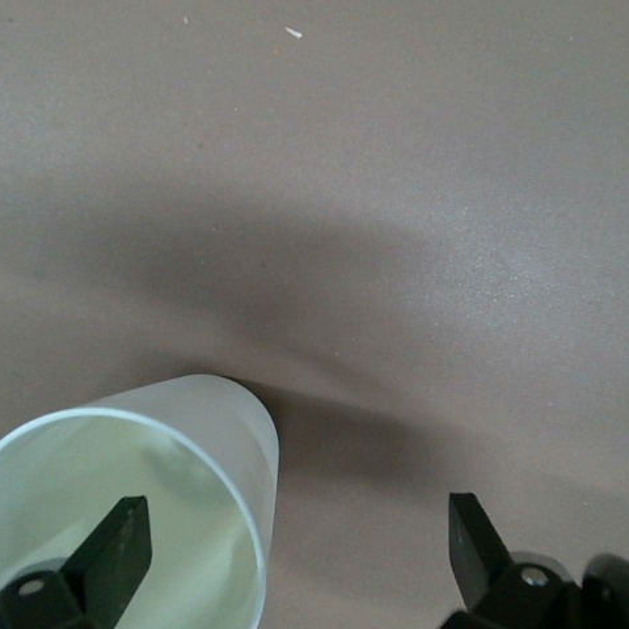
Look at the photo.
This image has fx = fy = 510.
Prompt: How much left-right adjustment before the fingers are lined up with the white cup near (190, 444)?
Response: Left by 2.1cm.

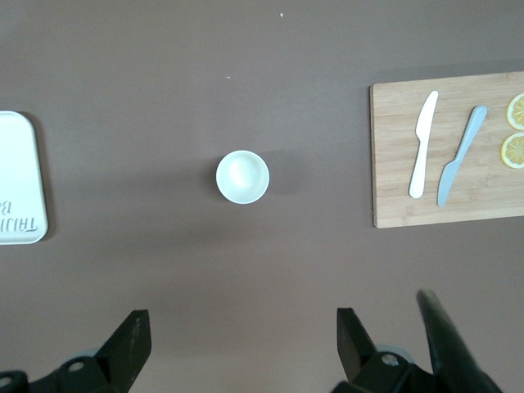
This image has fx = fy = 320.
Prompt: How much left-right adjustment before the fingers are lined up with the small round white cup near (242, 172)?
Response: Left by 1.8cm.

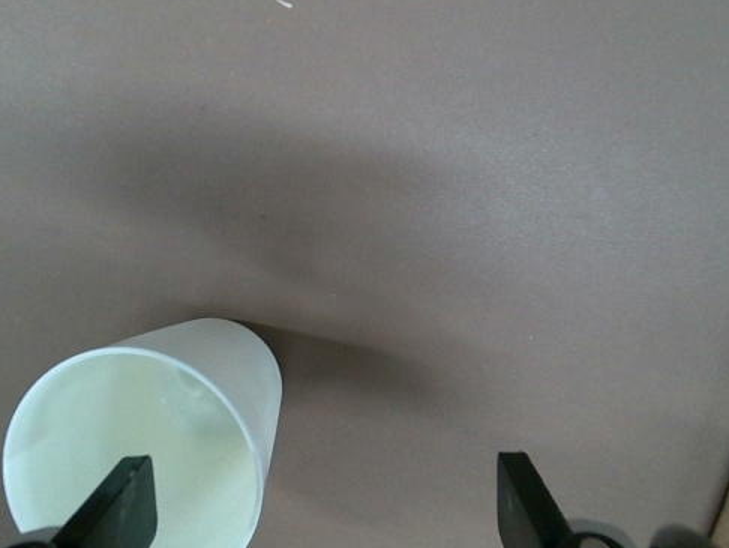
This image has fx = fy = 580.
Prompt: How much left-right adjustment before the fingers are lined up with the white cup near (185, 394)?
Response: Left by 6.3cm.

